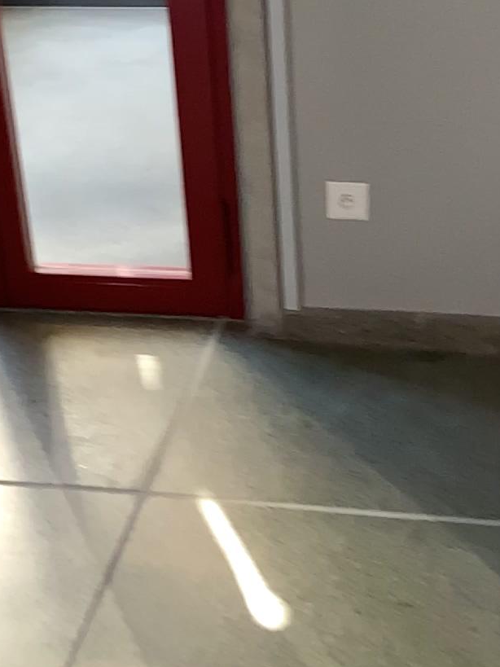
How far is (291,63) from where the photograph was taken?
2655 mm

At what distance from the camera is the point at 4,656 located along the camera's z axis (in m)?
2.12

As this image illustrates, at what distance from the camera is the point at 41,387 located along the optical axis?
9.33ft

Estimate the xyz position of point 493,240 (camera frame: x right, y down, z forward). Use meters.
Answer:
(0.51, -0.20, 2.76)

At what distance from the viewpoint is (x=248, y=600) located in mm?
2209

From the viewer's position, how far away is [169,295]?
3011 millimetres

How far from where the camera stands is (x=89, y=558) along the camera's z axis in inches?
91.6

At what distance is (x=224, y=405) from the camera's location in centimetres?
273

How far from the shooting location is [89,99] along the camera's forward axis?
14.8ft

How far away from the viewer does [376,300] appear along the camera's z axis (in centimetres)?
289
